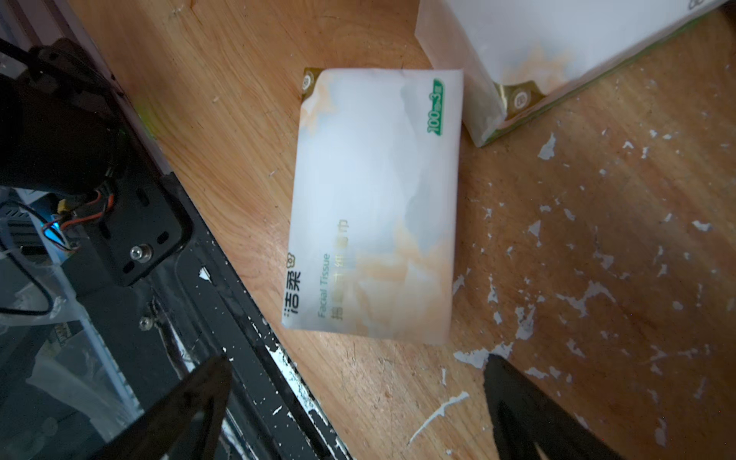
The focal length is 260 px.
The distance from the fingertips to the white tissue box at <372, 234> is 6 cm.
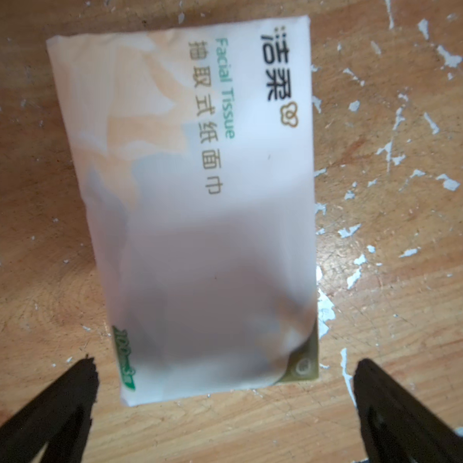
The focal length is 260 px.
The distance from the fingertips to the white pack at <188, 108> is 9 cm.
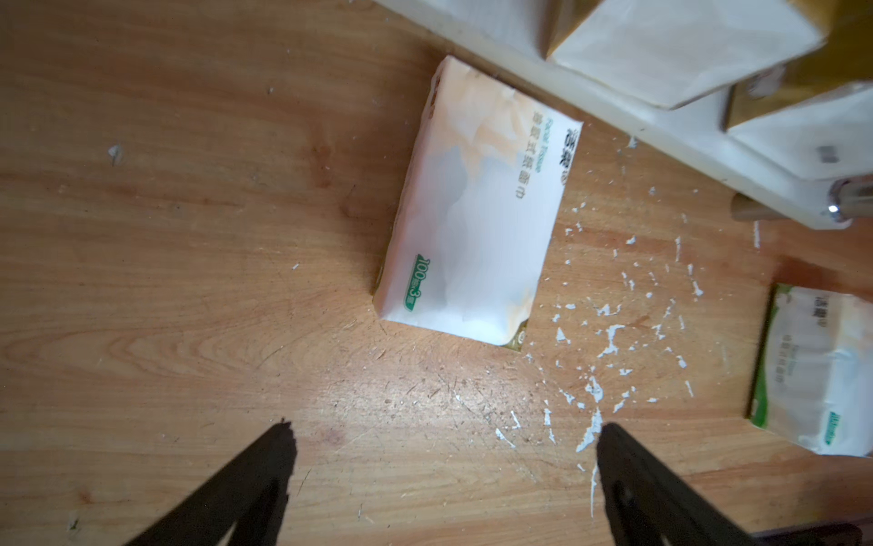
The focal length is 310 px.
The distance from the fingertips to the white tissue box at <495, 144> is 13 cm.
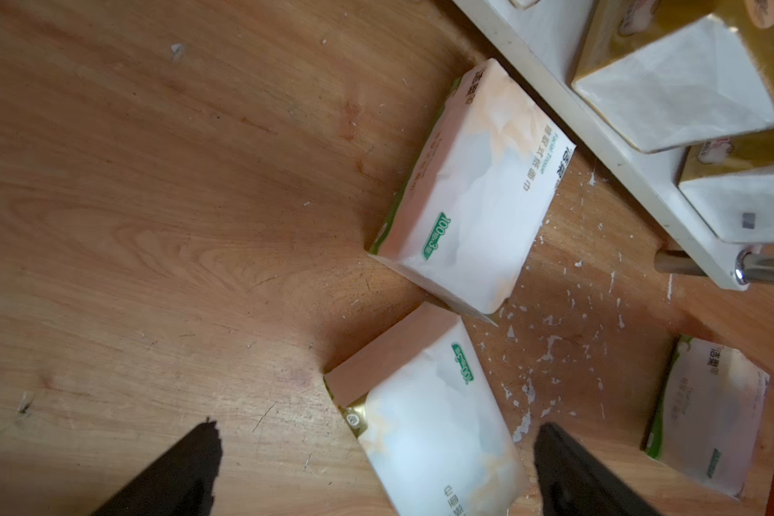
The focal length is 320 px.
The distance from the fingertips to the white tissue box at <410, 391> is 9 cm.
